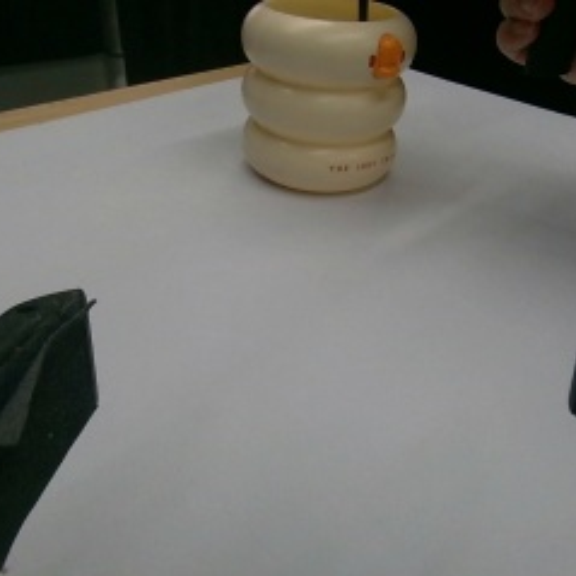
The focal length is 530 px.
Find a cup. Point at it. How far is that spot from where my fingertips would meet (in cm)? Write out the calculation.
Where the fingertips would meet: at (324, 324), depth: about 11.4 cm
Cup: at (324, 92), depth: about 28.9 cm
Forward = object depth - fingertip depth = 28.9 - 11.4 = 17.5 cm
Right of the fingertips: about 1.5 cm
Down from the fingertips: about -11.7 cm
Distance = sqrt(forward^2 + right^2 + down^2) = sqrt(17.5^2 + 1.5^2 + (-11.7)^2) = 21.1 cm
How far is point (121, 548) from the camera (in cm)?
15.3
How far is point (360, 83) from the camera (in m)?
0.28
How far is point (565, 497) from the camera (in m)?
0.17
